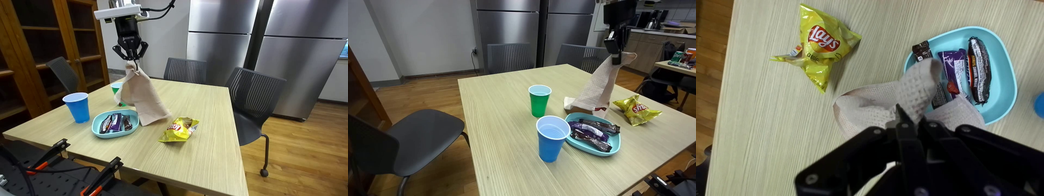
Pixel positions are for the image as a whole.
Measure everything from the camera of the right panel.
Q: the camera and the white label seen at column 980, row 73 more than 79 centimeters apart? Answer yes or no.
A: No.
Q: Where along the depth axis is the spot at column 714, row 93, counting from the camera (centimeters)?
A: It's about 138.1 centimeters away.
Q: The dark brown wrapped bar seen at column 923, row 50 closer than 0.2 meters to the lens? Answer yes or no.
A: No.
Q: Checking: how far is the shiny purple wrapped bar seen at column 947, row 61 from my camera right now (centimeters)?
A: Maybe 37.4 centimeters.
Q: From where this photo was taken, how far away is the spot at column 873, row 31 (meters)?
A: The camera is 0.418 meters from the spot at column 873, row 31.
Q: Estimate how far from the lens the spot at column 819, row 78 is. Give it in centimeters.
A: Maybe 39.8 centimeters.
